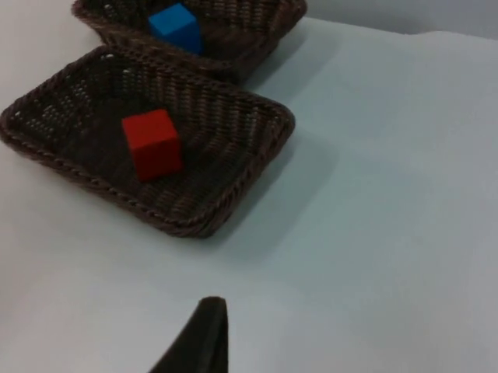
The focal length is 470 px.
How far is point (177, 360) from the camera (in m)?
0.08
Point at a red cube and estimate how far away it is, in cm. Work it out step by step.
Location: (151, 132)
Opposite edges: (145, 113), (163, 175)
Apparent size = √((163 - 145)² + (175 - 113)²) = 65 px
True size ≈ 6.8 cm
Depth = focal length × true size / apparent size = 470 × 6.8 / 65 = 49.2 cm
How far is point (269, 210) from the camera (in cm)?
49.6
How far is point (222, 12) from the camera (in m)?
0.71
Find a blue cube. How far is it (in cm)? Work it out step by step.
Location: (173, 25)
Opposite edges: (154, 14), (200, 34)
Apparent size = √((200 - 154)² + (34 - 14)²) = 50 px
True size ≈ 6.6 cm
Depth = focal length × true size / apparent size = 470 × 6.6 / 50 = 62.0 cm
